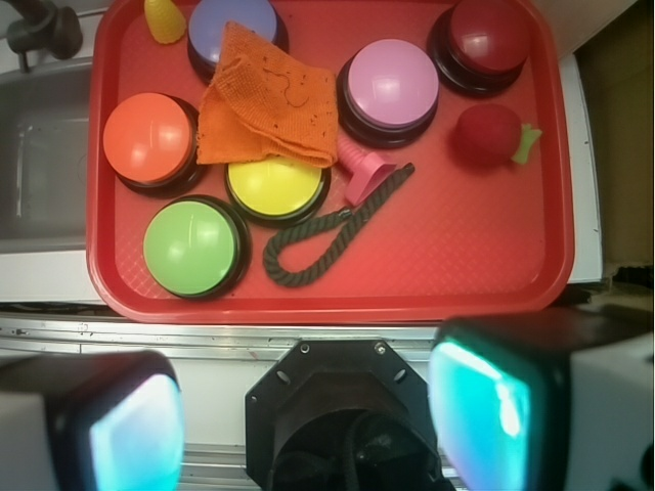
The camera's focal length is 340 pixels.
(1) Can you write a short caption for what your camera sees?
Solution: Colourful round buttons and assorted small items sit on a tray.
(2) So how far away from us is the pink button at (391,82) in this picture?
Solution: 10.0 inches.
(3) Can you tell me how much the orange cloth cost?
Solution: No, I can't tell its price from a photo.
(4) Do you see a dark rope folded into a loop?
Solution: Yes, a dark rope is folded into a loop.
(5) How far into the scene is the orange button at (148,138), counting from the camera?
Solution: 9.9 inches.
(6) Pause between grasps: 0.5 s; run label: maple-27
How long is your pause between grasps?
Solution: 0.5 s
